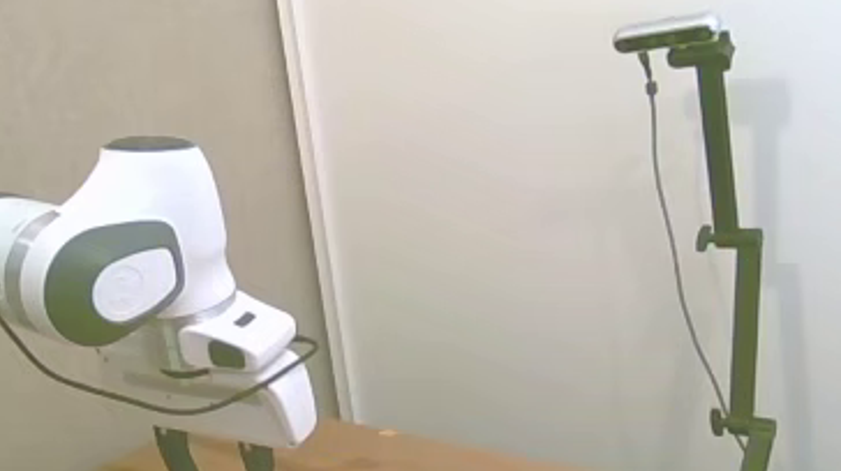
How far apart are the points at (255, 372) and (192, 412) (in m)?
0.09
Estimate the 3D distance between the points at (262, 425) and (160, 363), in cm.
9.7
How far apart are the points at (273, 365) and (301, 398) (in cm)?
3.8
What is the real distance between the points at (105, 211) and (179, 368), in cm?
16.0
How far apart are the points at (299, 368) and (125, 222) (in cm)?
18.7
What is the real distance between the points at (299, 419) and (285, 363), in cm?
4.7
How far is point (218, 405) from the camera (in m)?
0.76
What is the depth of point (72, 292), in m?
0.61
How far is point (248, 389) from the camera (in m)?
0.74
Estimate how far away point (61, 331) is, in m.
0.62
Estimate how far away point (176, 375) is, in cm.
74.3
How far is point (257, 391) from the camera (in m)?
0.74
